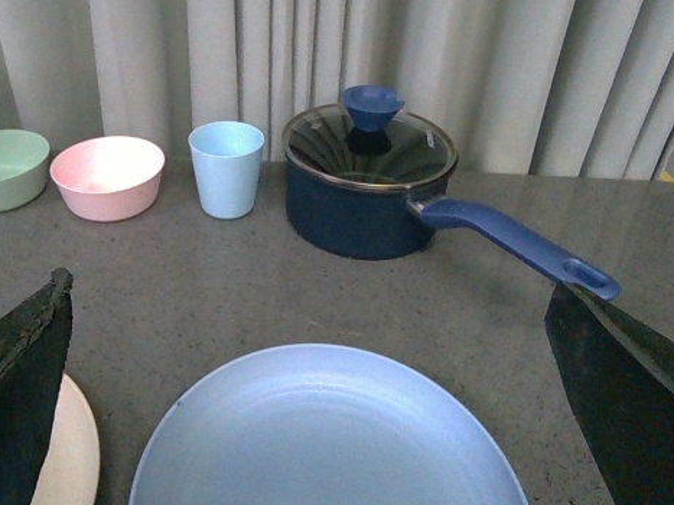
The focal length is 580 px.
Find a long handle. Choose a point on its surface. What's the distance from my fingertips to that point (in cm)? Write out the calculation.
Where the fingertips would meet: pixel (302, 297), depth ≈ 10.0 cm
Long handle: pixel (440, 212), depth ≈ 47.6 cm
Forward = object depth - fingertip depth = 47.6 - 10.0 = 37.6 cm
Right of the fingertips ≈ 14.4 cm
Down from the fingertips ≈ 1.4 cm
Straight-line distance = sqrt(forward^2 + right^2 + down^2) = sqrt(37.6^2 + 14.4^2 + 1.4^2) = 40.3 cm
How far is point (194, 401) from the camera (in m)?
0.373
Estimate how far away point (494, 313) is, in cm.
48.8
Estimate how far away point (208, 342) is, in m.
0.456
